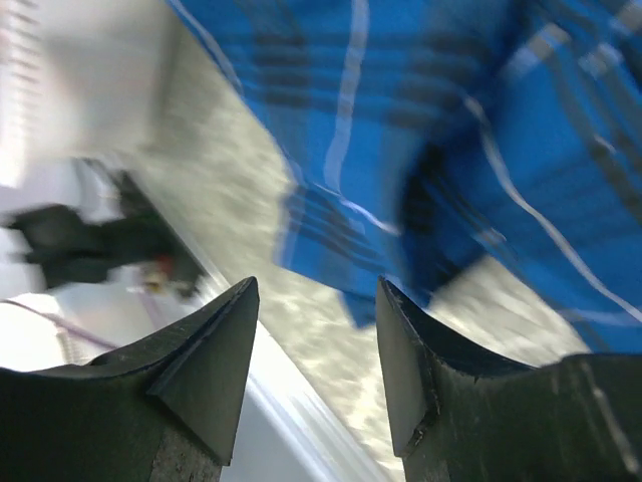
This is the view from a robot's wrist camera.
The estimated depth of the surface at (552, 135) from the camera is 16.0 cm.
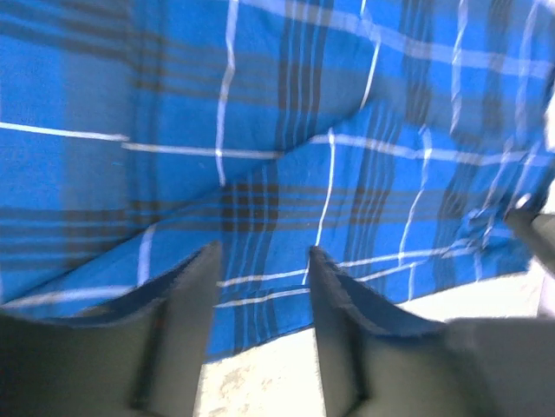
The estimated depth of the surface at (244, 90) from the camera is 23.6 cm.
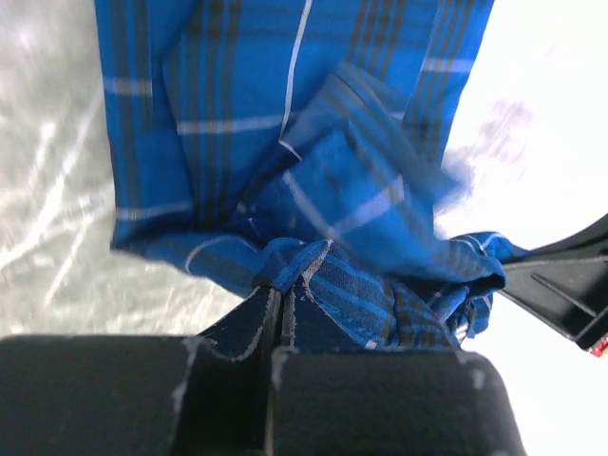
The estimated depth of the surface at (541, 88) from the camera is 44.3 cm.
